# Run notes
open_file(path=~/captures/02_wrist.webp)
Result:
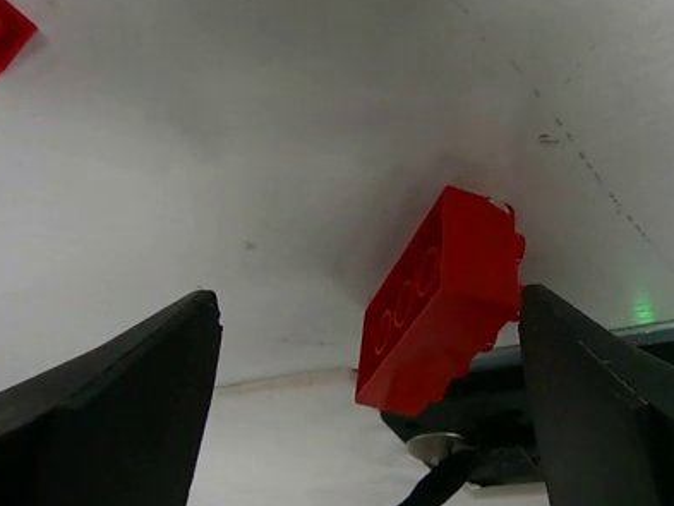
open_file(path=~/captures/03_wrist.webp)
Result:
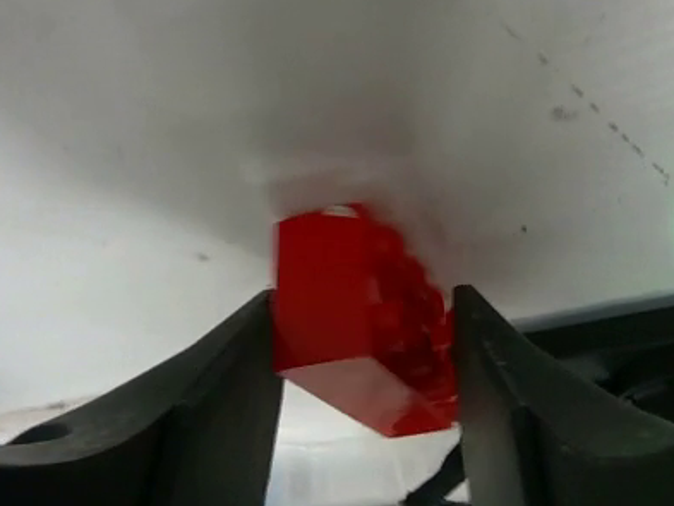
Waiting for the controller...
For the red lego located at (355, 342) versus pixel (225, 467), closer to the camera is pixel (225, 467).
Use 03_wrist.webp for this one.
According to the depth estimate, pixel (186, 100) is 4.3 inches from the camera.
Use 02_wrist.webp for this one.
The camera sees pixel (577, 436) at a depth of 4.2 inches.
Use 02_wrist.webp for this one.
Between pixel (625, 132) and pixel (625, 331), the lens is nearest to pixel (625, 132).
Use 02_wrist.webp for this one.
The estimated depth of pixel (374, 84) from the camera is 5.7 inches.
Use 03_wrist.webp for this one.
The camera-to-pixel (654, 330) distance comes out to 7.3 inches.
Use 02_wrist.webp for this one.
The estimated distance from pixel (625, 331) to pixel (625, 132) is 3.4 inches.
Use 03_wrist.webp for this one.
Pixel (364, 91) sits 4.1 inches from the camera.
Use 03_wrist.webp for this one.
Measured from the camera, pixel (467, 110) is 4.2 inches away.
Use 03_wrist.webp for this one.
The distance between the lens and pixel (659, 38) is 3.6 inches.
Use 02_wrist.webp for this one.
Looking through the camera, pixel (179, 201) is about 7.2 inches away.
